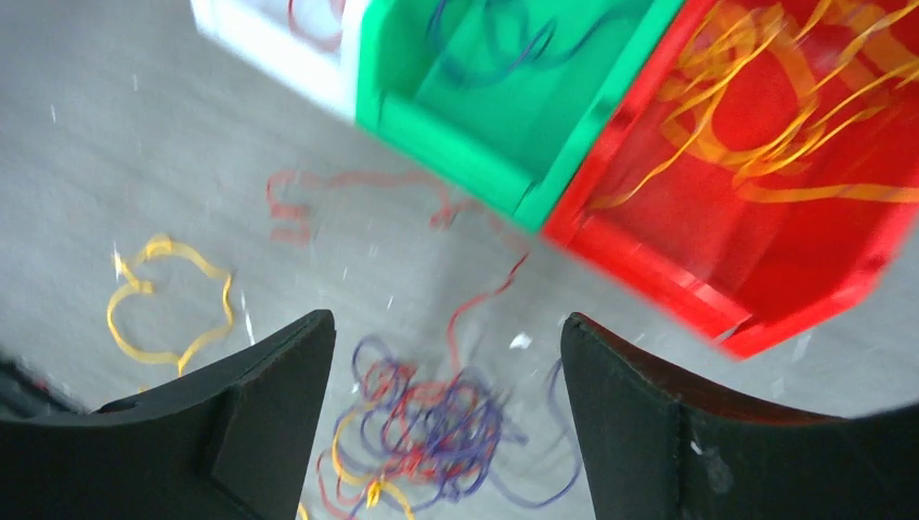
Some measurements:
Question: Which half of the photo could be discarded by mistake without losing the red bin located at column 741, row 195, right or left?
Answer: left

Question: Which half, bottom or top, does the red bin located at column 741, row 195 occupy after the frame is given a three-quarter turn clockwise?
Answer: top

